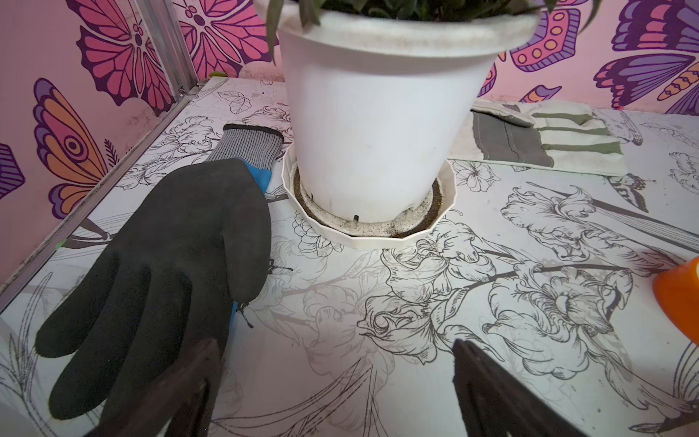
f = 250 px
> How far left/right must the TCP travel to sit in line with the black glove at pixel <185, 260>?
left by 10.0 centimetres
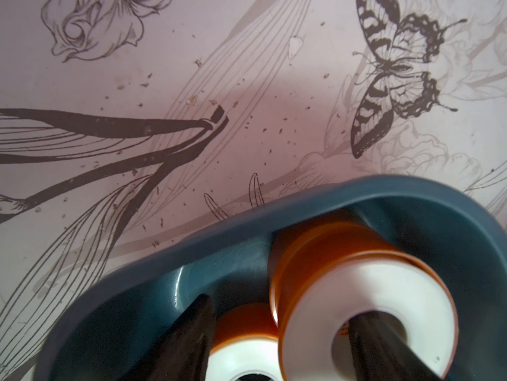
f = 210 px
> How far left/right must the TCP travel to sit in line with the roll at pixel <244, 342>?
left by 1.8 centimetres
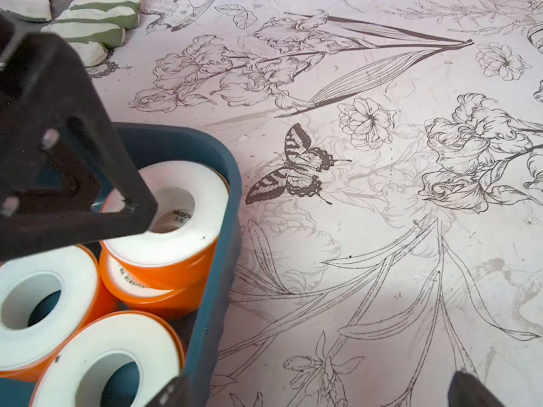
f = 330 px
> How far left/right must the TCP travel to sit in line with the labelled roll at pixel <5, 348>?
left by 16.4 centimetres
